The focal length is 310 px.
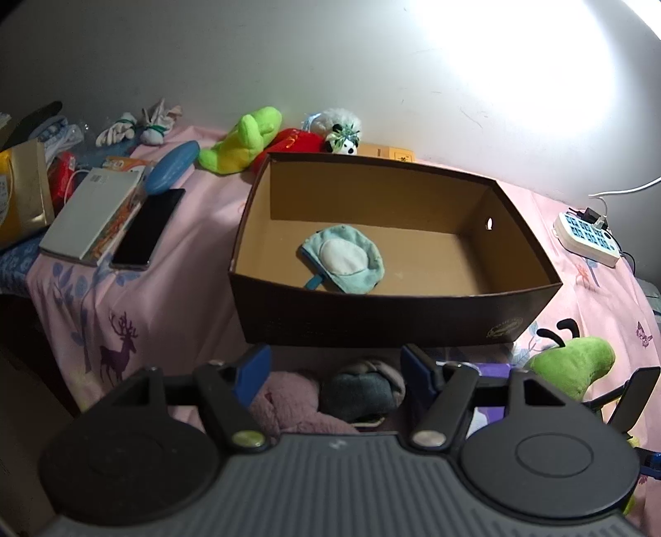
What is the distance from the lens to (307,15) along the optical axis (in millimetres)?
435

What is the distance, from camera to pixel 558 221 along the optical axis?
52.2 cm

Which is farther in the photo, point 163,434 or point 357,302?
point 357,302

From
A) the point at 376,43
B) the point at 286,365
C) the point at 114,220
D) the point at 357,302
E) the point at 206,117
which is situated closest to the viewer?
the point at 357,302

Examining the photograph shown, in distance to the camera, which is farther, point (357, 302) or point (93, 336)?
point (93, 336)

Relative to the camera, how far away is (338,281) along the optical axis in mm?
356

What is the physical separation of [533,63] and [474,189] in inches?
14.17

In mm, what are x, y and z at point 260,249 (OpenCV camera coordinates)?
(-102, -33, 381)

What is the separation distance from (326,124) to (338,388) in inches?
19.17

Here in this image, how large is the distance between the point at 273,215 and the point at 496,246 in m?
0.320

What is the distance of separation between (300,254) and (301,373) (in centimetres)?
18.2

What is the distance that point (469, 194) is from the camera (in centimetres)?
41.1

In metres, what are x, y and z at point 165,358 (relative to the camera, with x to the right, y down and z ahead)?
(-0.208, 0.098, 0.312)

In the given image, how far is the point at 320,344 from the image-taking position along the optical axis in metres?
0.302

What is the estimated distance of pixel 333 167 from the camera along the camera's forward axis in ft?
1.243

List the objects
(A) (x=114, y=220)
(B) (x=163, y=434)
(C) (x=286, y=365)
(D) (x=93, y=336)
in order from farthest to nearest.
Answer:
1. (A) (x=114, y=220)
2. (D) (x=93, y=336)
3. (C) (x=286, y=365)
4. (B) (x=163, y=434)

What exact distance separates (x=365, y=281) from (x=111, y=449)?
1.073 feet

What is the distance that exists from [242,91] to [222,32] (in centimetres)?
15.1

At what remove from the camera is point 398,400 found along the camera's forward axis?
0.245 metres

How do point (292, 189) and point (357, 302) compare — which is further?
point (292, 189)

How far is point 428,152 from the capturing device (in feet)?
2.037

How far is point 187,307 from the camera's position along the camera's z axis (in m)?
0.340

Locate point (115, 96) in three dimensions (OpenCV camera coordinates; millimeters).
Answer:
(-609, -485, 557)
